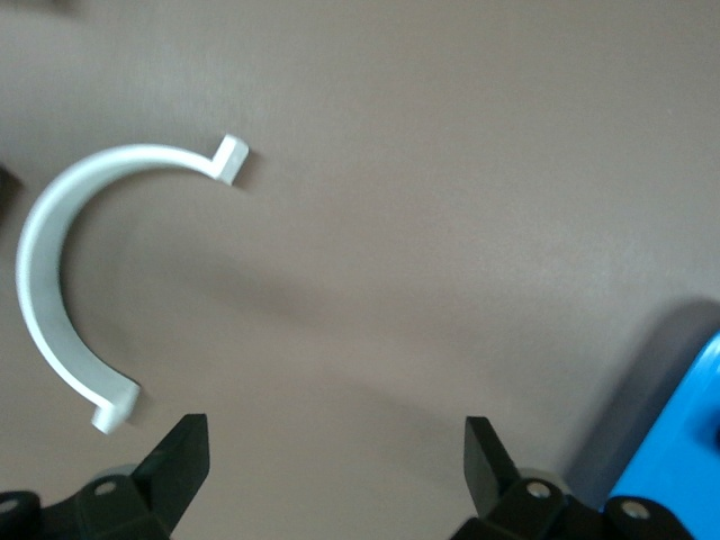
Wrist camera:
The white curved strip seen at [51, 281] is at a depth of 273 mm.
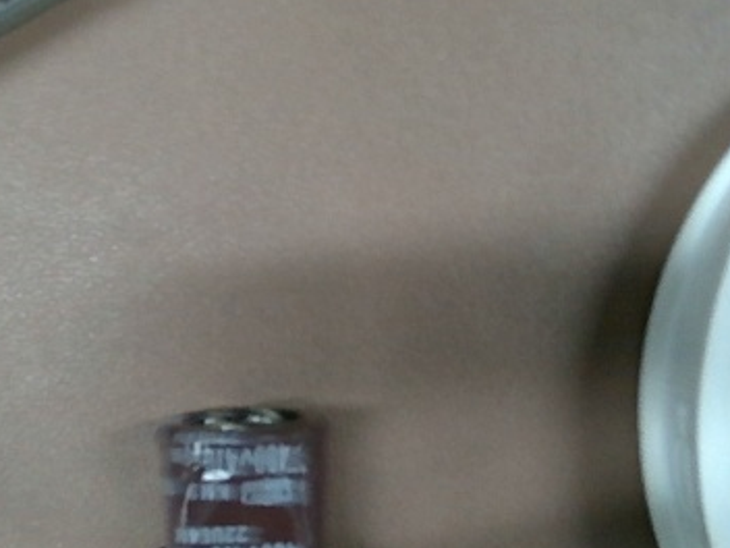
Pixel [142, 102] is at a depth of 152 mm.
